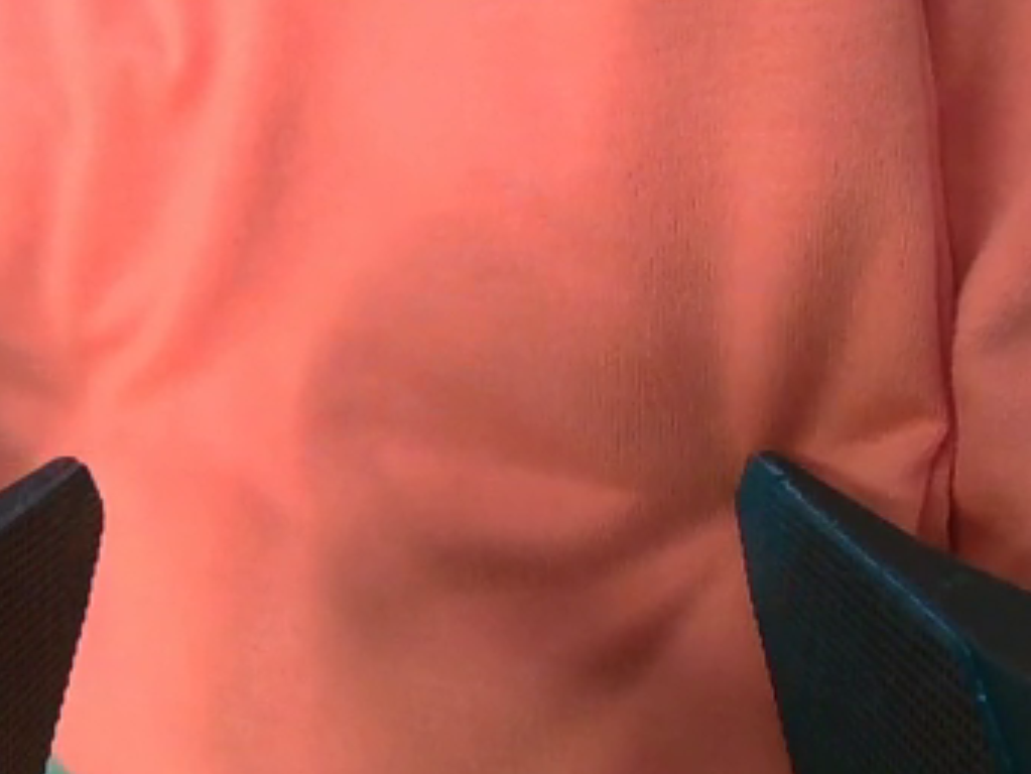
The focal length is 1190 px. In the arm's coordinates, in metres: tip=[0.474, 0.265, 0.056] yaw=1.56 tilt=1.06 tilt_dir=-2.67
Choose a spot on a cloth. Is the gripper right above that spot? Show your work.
Cloth: at (554, 52)
Spot straight below the gripper: (458, 474)
Gap right in the picture ≈ 0.020 m
Gap up in the picture ≈ 0.051 m
Picture right, in the arm's axes = (cos(yaw), sin(yaw)) = (cos(1.56), sin(1.56)) = (0.011, 1.000)
Picture up, in the arm's axes = (-sin(yaw), cos(yaw)) = (-1.000, 0.011)
Move = gap right * picture right + gap up * picture up = 0.020 * (0.011, 1.000) + 0.051 * (-1.000, 0.011) = (-0.051, 0.021) m
Goal = tip + move = (0.474, 0.265) + (-0.051, 0.021) = (0.423, 0.286) m
Distance to move = sqrt((-0.051)^2 + 0.021^2) = 0.055 m
Lined up (within 0.02 m)? 0.055 >= 0.02, so no
